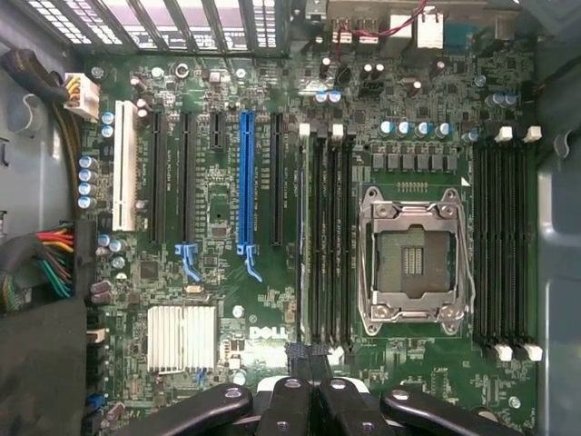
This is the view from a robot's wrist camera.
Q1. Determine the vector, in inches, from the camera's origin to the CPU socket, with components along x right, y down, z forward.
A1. 3.4, 0.9, 9.9

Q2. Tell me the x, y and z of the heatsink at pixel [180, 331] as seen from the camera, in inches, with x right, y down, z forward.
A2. -2.9, 2.9, 9.4

